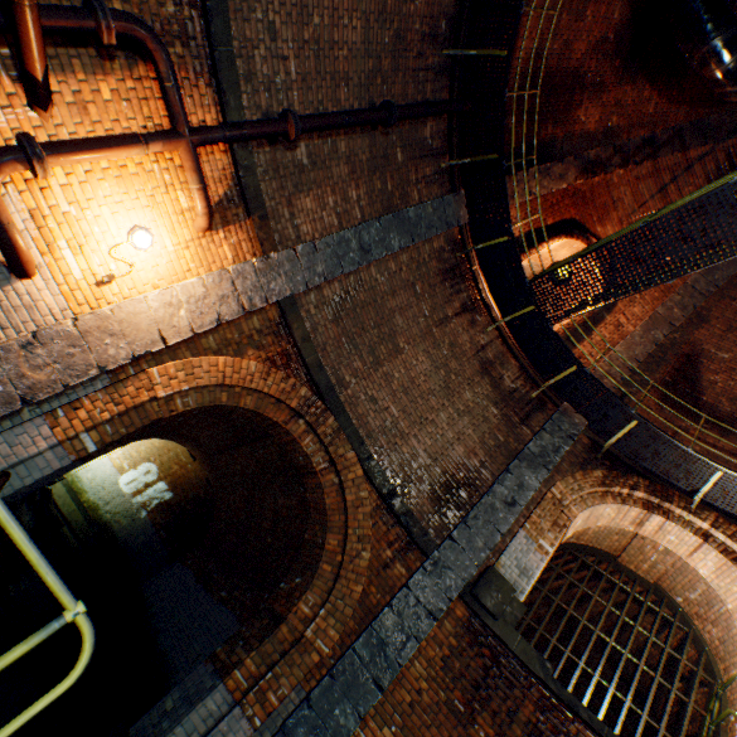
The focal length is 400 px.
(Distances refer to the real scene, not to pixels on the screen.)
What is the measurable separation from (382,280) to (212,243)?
3.27m

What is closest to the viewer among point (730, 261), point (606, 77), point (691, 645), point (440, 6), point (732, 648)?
point (440, 6)

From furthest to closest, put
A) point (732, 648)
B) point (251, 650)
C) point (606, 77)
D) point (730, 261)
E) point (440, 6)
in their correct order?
point (730, 261) > point (606, 77) > point (732, 648) > point (440, 6) > point (251, 650)

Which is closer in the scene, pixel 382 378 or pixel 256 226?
pixel 256 226

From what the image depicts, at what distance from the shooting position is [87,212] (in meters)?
4.51

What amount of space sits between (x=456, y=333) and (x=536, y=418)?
2.64 meters

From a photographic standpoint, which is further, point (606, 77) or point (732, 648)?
point (606, 77)

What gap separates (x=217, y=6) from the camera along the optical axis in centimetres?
460

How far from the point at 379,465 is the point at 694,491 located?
691cm

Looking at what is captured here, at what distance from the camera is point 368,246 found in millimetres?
7228

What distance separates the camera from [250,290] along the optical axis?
229 inches

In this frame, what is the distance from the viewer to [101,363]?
4.67 metres

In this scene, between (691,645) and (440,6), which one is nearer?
(440,6)

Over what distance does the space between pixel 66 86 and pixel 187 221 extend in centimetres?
164

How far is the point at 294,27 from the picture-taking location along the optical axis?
5403mm

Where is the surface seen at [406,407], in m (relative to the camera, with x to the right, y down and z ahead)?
(0.72, 0.75, 7.66)

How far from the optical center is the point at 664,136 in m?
10.5

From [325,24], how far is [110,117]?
3.28 meters

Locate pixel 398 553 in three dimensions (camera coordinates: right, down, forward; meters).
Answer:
(0.49, 3.00, 6.46)

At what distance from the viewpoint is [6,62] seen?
3712 millimetres

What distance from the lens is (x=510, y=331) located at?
9627 mm

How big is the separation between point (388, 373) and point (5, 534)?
596 centimetres

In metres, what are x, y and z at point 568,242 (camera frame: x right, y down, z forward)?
(5.40, -3.38, 10.95)
